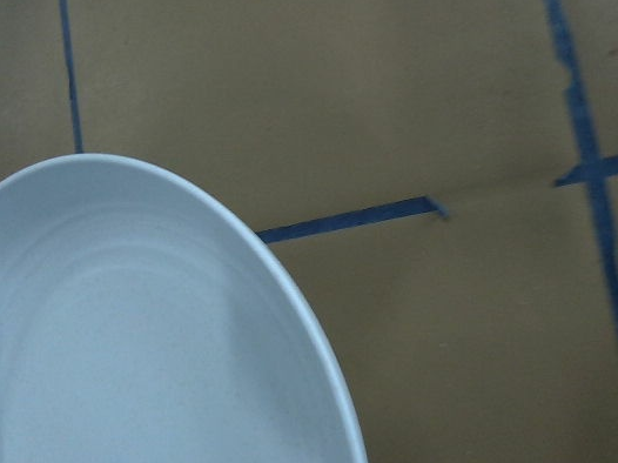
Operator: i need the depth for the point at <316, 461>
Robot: Maybe 16.2 centimetres.
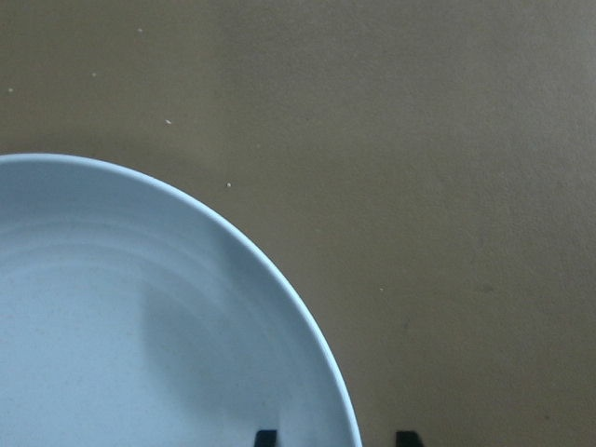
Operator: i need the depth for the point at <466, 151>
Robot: Maybe 16.5 centimetres.
